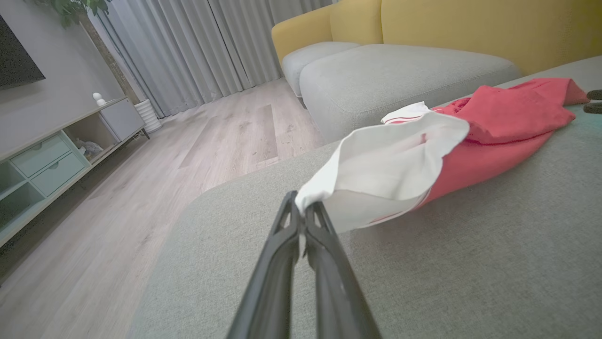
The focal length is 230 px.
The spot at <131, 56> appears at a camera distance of 3.06 m.
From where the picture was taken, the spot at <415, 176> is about 0.13 m away.
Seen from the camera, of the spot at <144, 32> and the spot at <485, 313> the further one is the spot at <144, 32>.
